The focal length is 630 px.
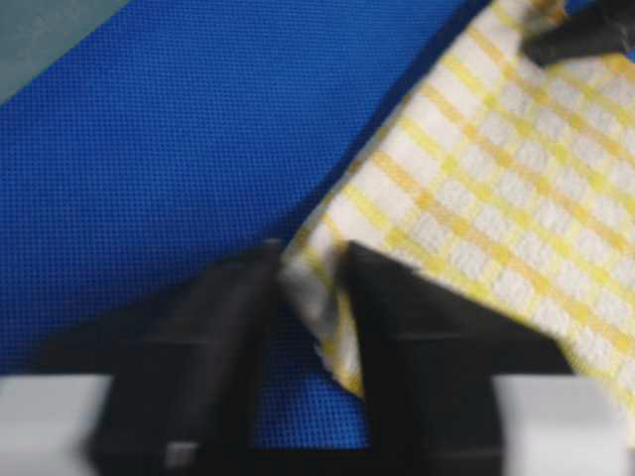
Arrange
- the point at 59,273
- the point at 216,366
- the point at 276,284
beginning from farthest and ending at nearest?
1. the point at 59,273
2. the point at 276,284
3. the point at 216,366

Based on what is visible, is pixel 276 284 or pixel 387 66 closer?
pixel 276 284

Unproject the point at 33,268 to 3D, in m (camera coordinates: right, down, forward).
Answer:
(-0.069, 0.009, 0.159)

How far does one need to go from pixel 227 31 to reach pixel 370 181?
0.208 ft

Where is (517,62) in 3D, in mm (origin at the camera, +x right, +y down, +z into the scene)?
(66, -54, 198)

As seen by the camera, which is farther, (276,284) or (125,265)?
(125,265)

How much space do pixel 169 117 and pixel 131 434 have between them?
0.373 feet

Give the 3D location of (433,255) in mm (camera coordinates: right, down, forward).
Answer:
(34, 6, 171)

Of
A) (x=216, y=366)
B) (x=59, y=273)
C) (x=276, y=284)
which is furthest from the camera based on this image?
(x=59, y=273)

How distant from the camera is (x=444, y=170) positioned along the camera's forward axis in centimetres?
18.2

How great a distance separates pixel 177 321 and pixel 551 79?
0.151 m

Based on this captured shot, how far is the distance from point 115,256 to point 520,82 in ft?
0.432

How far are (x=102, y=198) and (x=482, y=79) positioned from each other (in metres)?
0.117

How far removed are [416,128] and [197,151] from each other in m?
0.062

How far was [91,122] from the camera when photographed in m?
0.173

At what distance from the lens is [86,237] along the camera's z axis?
16.4 centimetres

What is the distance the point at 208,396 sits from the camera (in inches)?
3.60

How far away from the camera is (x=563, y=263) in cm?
17.7

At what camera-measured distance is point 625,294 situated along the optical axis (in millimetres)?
176

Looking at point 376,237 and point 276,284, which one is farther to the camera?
point 376,237

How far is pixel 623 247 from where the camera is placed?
181 mm

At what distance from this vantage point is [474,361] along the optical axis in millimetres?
86

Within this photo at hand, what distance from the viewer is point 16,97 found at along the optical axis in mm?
171
